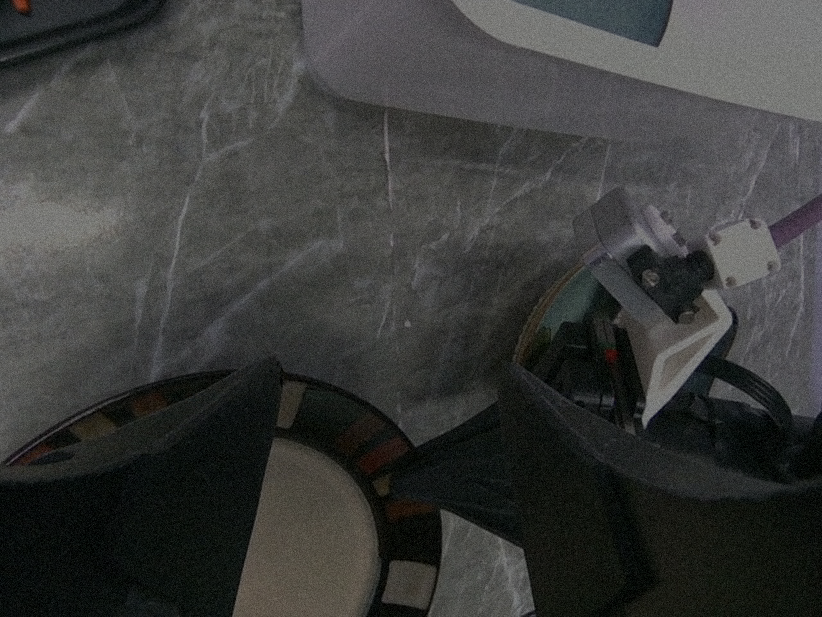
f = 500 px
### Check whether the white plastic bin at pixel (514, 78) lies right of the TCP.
yes

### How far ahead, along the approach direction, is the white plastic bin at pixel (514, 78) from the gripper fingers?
about 145 mm

